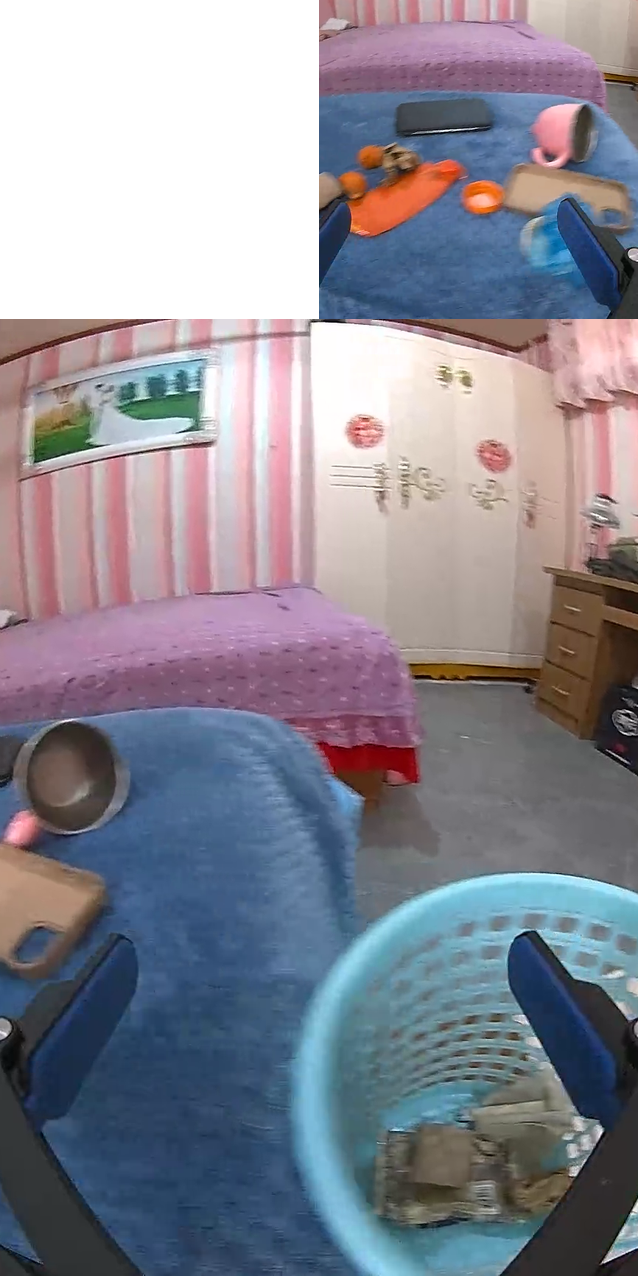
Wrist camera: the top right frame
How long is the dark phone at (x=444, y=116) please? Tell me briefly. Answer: Estimated 15.5 centimeters.
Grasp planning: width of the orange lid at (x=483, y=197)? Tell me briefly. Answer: Looks like 4.3 centimeters.
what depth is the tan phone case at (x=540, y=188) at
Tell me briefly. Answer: Around 27.4 centimeters.
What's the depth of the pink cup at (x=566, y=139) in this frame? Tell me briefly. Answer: Its depth is about 29.0 centimeters.
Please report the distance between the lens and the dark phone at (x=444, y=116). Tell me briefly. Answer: Around 40.4 centimeters.
